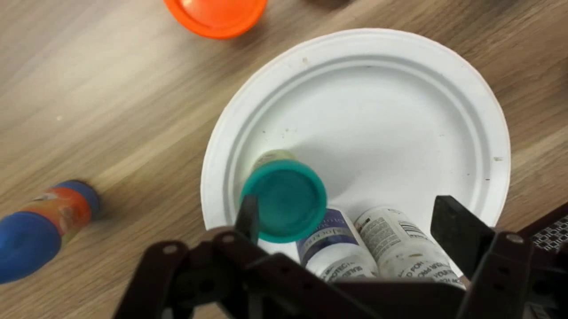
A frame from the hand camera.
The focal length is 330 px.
Along the camera's viewing axis, the spot at (514, 230) is 275 mm out.
The camera sees the spot at (36, 26) at a depth of 198 mm.
The spot at (312, 304) sits 78 mm from the camera.
From where the picture was taken, the spot at (185, 99) is about 219 mm away.
The spot at (123, 43) has a depth from the camera of 205 mm.
